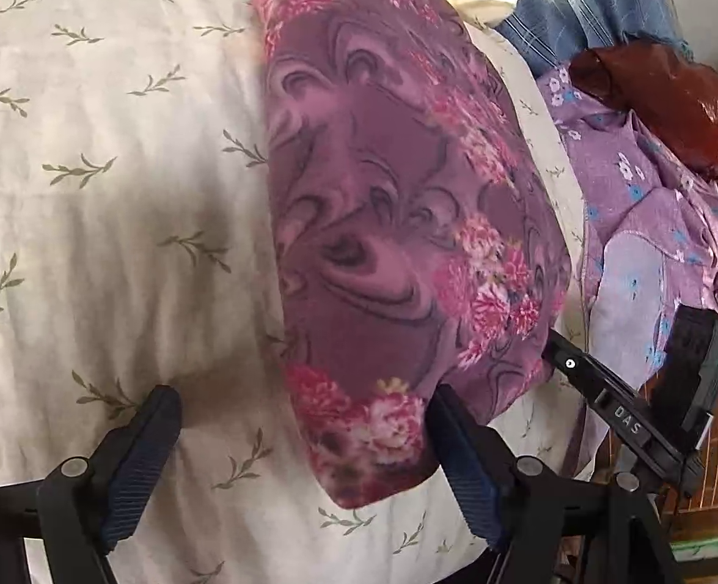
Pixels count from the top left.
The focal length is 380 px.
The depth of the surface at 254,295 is 125 mm.
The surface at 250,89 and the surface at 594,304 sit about 370 mm from each other.
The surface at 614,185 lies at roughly 369 mm from the camera.
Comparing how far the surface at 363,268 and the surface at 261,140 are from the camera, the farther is the surface at 261,140.
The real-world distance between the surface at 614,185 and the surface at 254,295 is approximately 447 mm.
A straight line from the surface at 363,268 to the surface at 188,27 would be 136 mm long.
